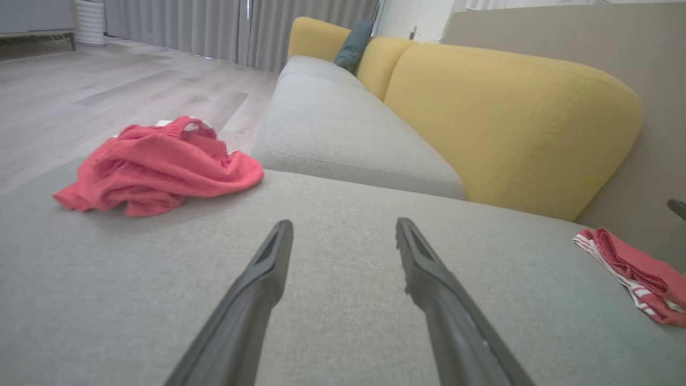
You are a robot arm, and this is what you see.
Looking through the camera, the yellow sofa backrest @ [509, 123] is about 0.65 m away.
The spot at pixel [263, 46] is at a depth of 3.18 m.
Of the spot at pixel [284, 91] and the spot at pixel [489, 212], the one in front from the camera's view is the spot at pixel [489, 212].
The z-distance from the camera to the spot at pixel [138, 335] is 0.17 m.
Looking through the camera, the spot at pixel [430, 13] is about 1.80 m away.
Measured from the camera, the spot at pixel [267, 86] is 2.58 m away.
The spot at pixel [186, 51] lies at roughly 3.08 m from the camera.
